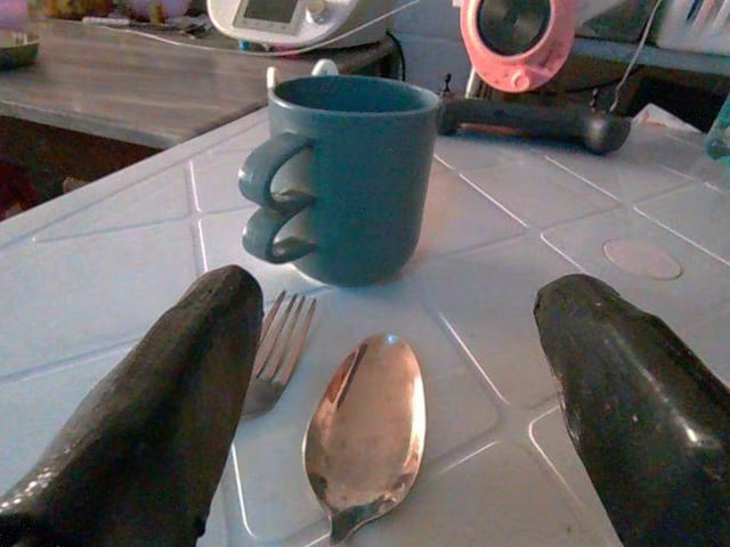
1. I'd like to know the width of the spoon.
1.6 inches
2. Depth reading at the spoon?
6.2 inches
